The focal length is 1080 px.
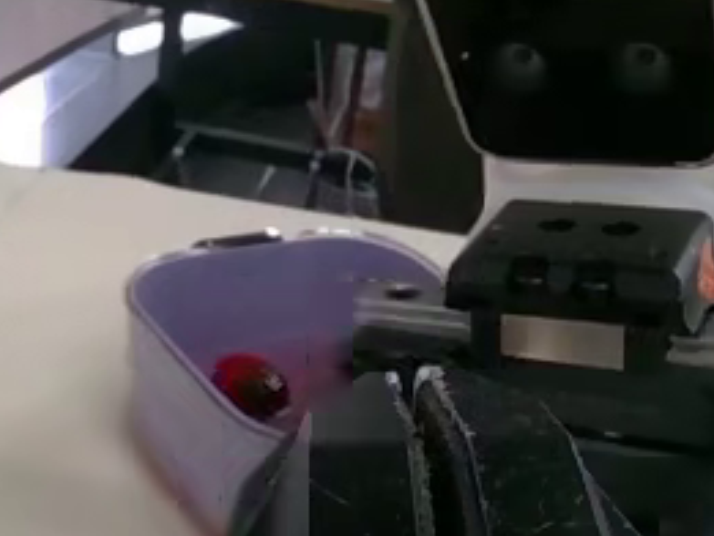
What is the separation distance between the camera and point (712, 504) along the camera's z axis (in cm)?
15.0

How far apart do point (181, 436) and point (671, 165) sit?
0.276 m

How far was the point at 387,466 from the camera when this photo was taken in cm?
7.3

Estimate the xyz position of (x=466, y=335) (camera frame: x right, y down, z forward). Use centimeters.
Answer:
(1.6, 1.0, 16.4)

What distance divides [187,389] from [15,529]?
0.090 meters

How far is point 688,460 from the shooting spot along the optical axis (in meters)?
0.155

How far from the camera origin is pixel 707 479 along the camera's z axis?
153 millimetres

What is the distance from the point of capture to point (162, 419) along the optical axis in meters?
0.415

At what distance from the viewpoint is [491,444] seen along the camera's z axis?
76 millimetres

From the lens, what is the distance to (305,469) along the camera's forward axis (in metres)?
0.072

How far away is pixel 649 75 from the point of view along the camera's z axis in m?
0.155

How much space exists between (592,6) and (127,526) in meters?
0.322

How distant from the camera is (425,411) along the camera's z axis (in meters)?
0.085

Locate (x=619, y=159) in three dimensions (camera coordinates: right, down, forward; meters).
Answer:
(0.040, -0.016, 0.167)

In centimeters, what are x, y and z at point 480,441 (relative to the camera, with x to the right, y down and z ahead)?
(0.9, 1.2, 7.6)
